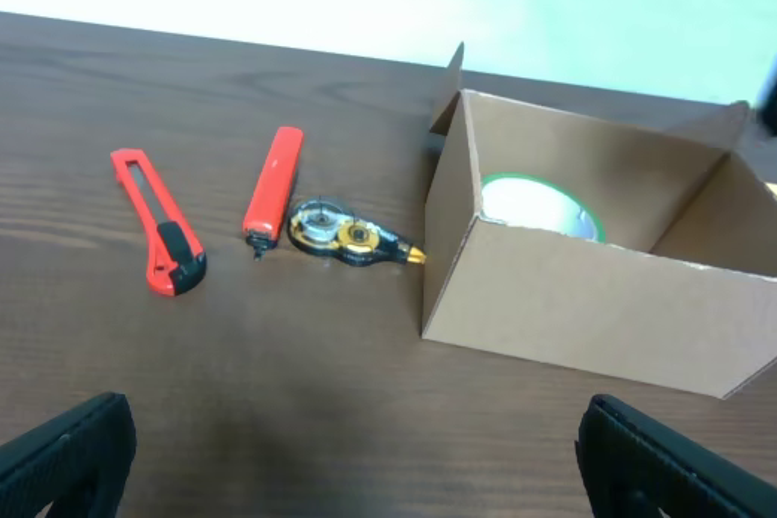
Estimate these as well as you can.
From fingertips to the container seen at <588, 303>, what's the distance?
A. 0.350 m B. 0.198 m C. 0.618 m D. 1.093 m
B.
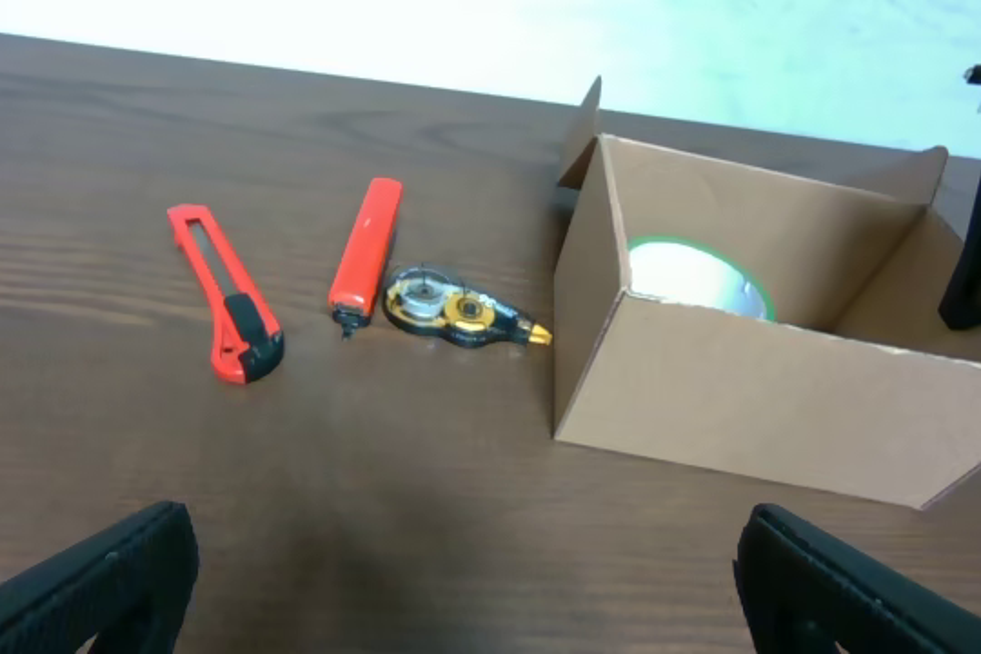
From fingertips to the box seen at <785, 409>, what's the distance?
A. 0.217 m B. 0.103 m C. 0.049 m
A.
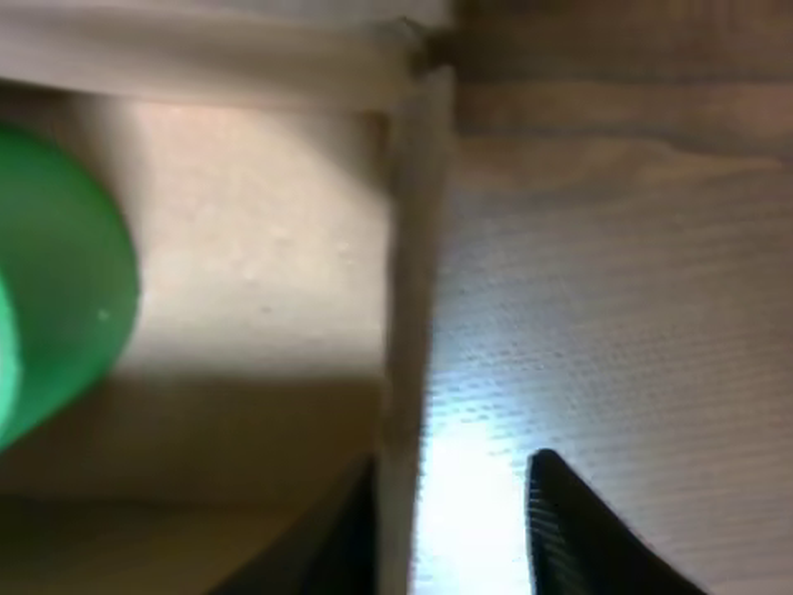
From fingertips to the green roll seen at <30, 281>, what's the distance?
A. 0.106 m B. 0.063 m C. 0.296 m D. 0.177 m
A.
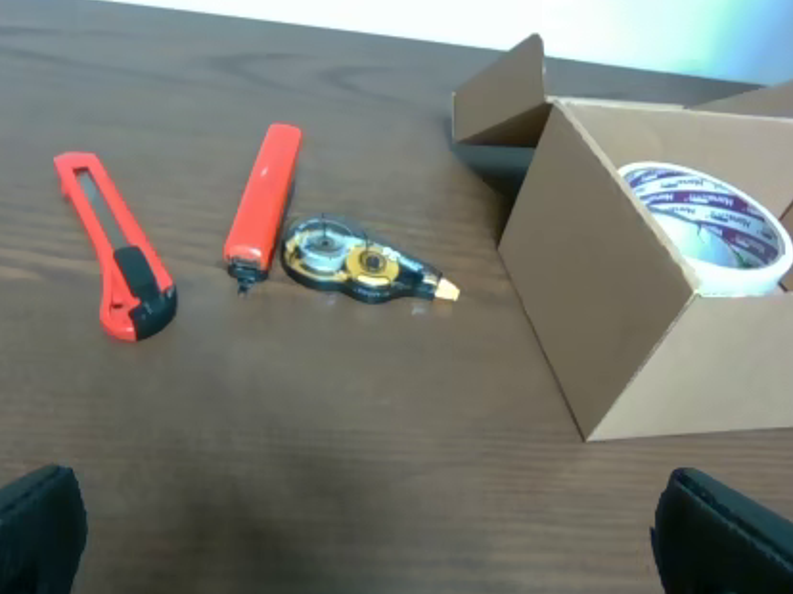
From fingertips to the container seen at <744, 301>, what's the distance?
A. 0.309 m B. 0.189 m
B.
